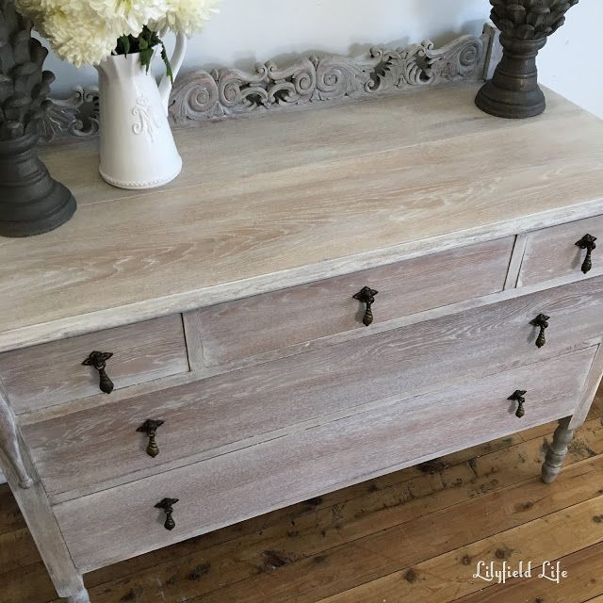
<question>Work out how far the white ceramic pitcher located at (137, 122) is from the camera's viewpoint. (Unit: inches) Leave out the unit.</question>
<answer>66.8</answer>
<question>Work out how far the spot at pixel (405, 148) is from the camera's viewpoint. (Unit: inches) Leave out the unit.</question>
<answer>73.8</answer>
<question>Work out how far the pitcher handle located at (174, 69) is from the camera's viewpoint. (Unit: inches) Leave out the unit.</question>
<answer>67.6</answer>
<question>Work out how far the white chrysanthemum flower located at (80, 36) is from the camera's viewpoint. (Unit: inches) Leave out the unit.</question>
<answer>60.2</answer>
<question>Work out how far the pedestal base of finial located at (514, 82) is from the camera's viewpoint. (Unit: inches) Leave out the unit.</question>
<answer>76.9</answer>
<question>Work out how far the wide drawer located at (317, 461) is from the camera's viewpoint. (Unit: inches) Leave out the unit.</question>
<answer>76.6</answer>
